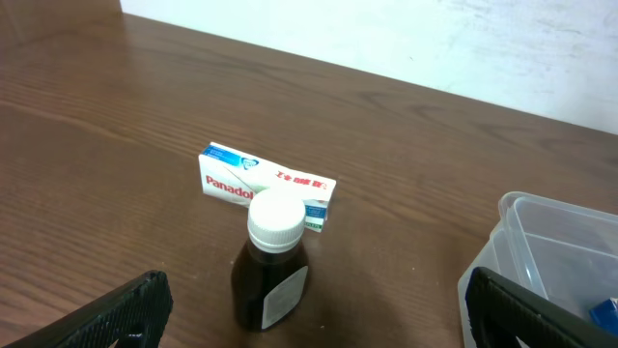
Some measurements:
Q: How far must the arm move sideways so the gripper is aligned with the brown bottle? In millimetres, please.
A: left 21
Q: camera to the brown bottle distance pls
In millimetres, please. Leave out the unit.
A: 171
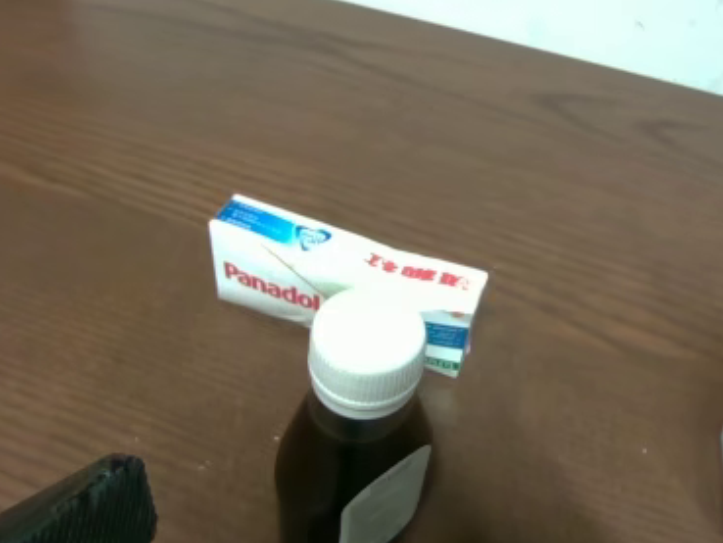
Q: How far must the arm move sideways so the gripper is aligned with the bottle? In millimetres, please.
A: left 21
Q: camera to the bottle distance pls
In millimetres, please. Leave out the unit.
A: 171
